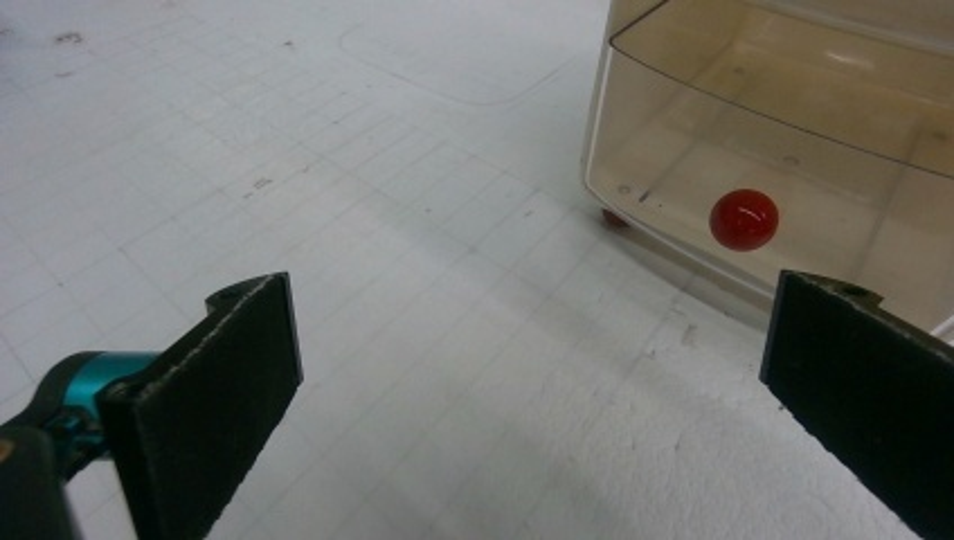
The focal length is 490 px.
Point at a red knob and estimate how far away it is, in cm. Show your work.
Pixel: (743, 219)
Edges: (743, 190), (743, 250)
Size in the image = 250 - 190 = 60 px
Actual size ~ 1.7 cm
Distance from the camera = focal length * actual size / size in the image = 490 * 1.7 / 60 = 13.9 cm
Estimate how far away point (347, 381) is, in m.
0.166
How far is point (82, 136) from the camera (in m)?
0.260
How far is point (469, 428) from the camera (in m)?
0.156
